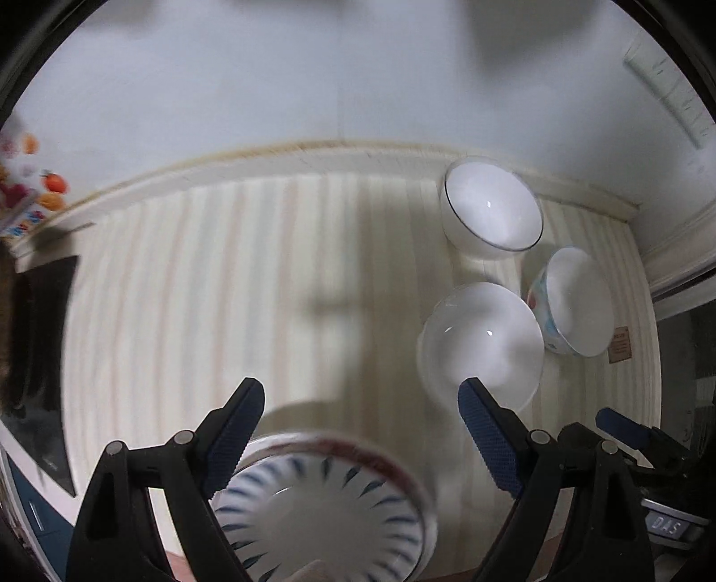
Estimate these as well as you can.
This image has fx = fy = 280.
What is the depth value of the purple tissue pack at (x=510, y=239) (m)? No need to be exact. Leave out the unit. purple tissue pack not visible
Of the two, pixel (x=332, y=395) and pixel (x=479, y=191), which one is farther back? pixel (x=479, y=191)
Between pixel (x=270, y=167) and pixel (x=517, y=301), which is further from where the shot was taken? pixel (x=270, y=167)
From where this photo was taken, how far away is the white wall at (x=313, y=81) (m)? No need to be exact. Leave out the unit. 0.19
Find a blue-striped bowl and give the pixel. (x=327, y=506)
